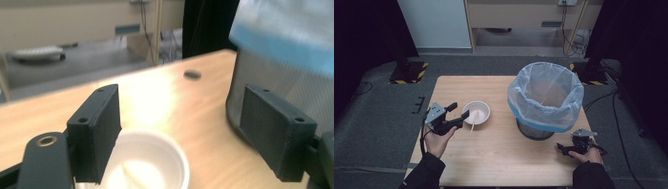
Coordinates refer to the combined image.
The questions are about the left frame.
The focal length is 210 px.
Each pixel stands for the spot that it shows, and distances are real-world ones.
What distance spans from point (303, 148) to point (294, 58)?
0.177 meters

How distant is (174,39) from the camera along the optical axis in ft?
7.197

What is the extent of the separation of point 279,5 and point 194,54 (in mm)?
1453

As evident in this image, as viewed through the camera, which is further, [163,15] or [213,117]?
[163,15]

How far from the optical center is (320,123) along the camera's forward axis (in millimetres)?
291

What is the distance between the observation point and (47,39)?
129.9cm

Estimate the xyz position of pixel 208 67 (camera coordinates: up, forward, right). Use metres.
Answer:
(0.080, 0.612, 0.121)

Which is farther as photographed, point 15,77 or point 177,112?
point 15,77

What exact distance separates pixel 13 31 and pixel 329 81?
4.856ft

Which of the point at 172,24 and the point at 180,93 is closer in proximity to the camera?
the point at 180,93

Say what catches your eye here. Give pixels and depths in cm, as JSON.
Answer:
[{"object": "bowl", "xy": [141, 173], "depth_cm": 28.4}]

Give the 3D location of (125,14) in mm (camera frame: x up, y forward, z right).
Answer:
(593, 1508, -310)

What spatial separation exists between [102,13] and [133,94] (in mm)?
1166

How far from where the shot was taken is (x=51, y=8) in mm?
1220

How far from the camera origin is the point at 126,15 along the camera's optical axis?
1.518 m

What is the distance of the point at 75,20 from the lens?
1.337 metres

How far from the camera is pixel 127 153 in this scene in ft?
0.934

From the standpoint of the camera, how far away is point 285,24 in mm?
214
